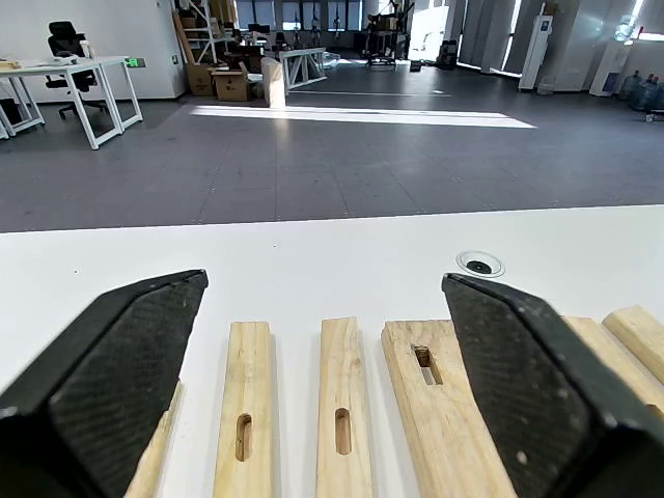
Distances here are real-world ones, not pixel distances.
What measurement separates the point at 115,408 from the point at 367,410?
21.4cm

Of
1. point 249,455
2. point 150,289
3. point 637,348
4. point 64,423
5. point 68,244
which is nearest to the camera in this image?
point 64,423

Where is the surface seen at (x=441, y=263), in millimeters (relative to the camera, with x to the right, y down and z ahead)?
(144, -3, 411)

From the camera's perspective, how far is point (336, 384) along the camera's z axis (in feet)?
0.788

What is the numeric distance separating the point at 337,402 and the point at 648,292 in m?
0.402

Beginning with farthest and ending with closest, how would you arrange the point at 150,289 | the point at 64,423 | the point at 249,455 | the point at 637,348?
the point at 637,348
the point at 249,455
the point at 150,289
the point at 64,423

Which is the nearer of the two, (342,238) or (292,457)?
(292,457)

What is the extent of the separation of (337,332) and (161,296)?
22.1 cm

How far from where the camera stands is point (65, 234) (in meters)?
0.447

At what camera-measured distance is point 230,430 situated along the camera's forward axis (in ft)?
0.691

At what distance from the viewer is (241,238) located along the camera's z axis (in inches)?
17.69

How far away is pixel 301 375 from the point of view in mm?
273

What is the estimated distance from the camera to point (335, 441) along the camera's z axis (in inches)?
8.20

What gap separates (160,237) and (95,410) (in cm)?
44.9

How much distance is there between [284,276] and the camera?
0.381 meters

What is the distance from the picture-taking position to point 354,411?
22.3 centimetres

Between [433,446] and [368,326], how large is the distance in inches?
5.21

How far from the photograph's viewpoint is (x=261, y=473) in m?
0.190

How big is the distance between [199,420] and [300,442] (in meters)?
0.078

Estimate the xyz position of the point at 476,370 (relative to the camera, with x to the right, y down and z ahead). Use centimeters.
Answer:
(3.7, 2.7, 7.9)

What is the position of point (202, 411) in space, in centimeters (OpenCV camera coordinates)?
(-9.9, 11.3, 24.4)

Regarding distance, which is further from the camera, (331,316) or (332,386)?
(331,316)

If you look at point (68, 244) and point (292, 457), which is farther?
point (68, 244)
